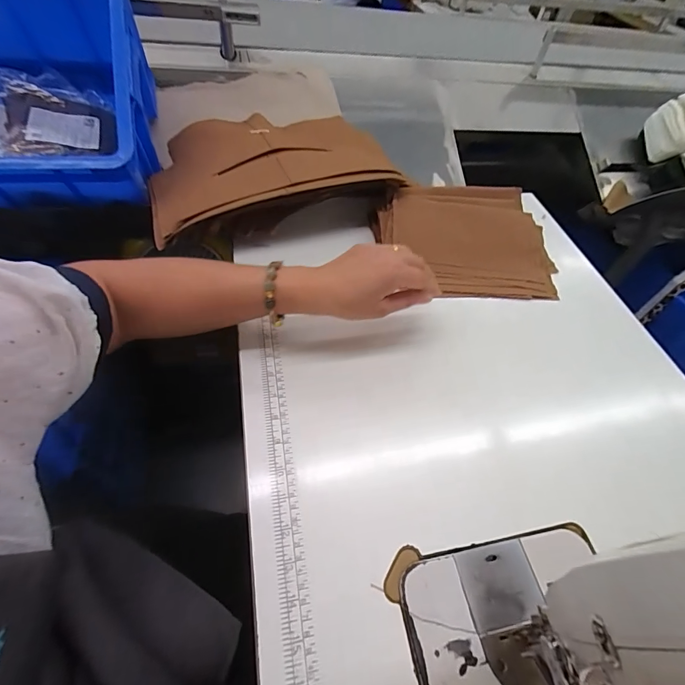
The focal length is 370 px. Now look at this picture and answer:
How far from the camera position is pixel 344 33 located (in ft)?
3.58

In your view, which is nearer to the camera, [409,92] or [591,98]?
[409,92]

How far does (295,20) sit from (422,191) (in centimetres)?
98.5

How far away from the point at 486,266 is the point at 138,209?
518 mm

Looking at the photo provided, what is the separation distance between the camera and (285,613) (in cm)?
28.2

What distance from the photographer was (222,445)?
94.1cm

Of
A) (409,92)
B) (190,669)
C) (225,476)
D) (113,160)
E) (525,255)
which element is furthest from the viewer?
(225,476)

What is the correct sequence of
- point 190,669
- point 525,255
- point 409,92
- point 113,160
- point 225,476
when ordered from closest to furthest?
point 190,669 < point 113,160 < point 525,255 < point 409,92 < point 225,476

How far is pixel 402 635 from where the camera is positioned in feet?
0.92

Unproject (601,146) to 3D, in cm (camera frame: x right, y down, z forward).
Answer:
(62.8, -47.4, 90.7)

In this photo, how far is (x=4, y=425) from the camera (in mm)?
249

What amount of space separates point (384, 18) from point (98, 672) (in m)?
1.41

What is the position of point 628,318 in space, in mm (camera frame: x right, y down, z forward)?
(384, -33, 503)

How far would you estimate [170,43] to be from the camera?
2.350 feet

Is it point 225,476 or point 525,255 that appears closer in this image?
point 525,255

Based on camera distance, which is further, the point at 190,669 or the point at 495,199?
the point at 495,199

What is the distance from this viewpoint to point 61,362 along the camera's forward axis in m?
0.29

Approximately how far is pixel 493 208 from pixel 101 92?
0.70 m

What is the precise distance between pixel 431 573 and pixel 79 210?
2.105 ft

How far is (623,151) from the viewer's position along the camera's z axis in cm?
89.7

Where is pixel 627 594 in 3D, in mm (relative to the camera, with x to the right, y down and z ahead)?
(119, 106, 156)

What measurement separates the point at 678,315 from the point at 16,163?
4.634 ft

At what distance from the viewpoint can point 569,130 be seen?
2.969 feet
